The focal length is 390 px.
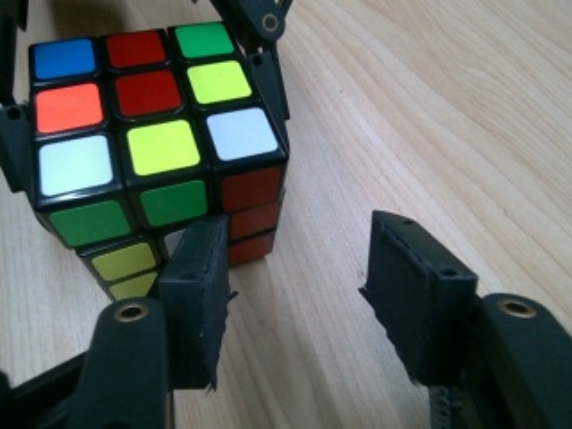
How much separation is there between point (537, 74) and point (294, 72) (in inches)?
5.52

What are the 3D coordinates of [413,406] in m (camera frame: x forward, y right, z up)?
(0.125, 0.040, -0.061)

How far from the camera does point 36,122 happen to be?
75 millimetres

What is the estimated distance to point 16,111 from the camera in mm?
89

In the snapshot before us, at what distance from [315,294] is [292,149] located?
65mm

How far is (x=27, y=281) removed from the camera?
0.405 feet

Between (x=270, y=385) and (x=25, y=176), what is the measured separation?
0.092 meters

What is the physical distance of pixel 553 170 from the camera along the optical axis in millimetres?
188

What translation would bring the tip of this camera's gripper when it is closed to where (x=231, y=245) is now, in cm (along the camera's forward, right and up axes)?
(-0.7, -1.8, -0.2)

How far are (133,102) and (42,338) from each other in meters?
0.084

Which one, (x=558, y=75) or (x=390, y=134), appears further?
(x=558, y=75)

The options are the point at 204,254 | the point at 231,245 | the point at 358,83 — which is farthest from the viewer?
the point at 358,83

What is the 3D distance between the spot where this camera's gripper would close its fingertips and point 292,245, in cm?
3.4

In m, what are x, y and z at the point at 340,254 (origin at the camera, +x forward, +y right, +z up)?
(0.148, 0.020, -0.015)

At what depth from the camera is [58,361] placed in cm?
11.4

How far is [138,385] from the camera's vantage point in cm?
4.9

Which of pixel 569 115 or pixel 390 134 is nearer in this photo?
pixel 390 134

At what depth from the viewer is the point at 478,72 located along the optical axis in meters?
0.217

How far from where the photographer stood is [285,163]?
0.273 ft

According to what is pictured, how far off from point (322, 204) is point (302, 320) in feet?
0.157

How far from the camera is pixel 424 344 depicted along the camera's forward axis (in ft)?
0.235

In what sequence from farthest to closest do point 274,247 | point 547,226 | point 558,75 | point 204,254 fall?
1. point 558,75
2. point 547,226
3. point 274,247
4. point 204,254

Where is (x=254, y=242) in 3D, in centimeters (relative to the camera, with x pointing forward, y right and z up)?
(11.1, -0.9, -0.8)

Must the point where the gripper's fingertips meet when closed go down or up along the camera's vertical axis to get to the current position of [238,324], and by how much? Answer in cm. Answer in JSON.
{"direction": "down", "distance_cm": 3.0}

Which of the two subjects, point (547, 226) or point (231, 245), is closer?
point (231, 245)

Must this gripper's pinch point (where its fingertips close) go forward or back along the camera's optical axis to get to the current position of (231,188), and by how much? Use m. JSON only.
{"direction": "back", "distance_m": 0.030}
